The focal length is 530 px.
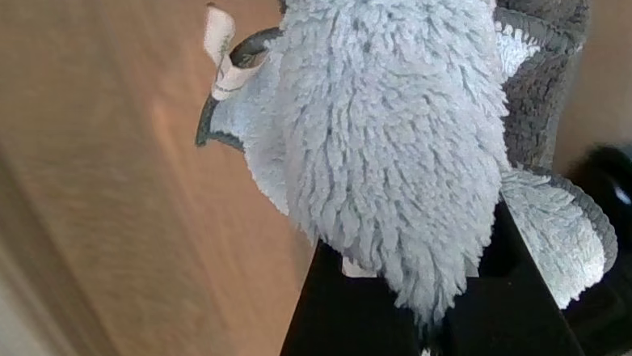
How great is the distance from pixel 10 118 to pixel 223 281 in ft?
0.925

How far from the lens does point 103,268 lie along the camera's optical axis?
585 millimetres

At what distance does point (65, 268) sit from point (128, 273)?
0.062 metres

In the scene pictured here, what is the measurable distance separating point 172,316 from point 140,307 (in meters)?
0.040

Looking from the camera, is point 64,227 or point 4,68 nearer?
point 4,68

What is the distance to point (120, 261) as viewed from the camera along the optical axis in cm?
58.3

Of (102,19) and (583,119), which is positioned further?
(583,119)

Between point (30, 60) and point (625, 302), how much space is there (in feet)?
1.591

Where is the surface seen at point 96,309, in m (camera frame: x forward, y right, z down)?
(0.626, -0.244, 0.146)

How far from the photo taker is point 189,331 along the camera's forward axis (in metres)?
0.677

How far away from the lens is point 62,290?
22.60 inches

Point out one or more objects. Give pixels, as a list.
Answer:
- cloth [399, 151]

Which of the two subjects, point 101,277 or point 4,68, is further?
point 101,277

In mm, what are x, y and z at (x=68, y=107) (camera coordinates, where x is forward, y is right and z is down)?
(452, -204, -60)

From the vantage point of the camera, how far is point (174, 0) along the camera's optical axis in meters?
0.403

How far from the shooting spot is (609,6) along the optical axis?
0.448 metres

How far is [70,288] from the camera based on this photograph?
23.07 inches

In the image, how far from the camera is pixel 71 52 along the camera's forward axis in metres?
0.421
